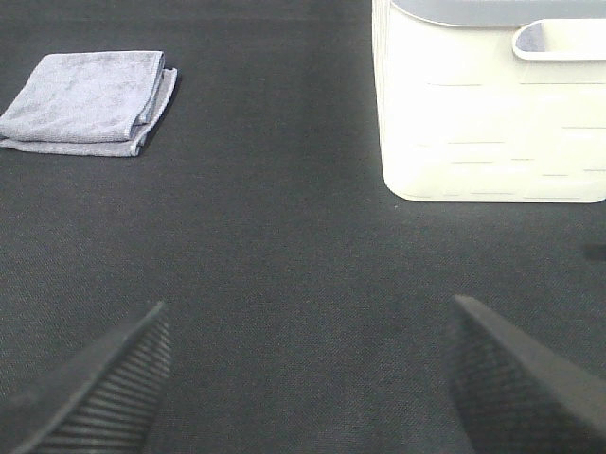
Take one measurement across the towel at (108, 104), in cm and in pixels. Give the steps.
True span ~ 17.3 cm
Endpoints: (11, 104), (166, 104)
Span in the image = 166 - 11 = 155 px
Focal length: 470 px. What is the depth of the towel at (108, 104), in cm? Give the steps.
Distance from the camera = focal length * true span / span in the image = 470 * 17.3 / 155 = 52.5 cm
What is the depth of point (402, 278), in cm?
40.8
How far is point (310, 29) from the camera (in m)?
0.66
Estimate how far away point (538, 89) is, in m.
0.34
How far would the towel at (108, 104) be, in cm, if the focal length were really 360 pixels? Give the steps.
Distance from the camera = focal length * true span / span in the image = 360 * 17.3 / 155 = 40.2 cm
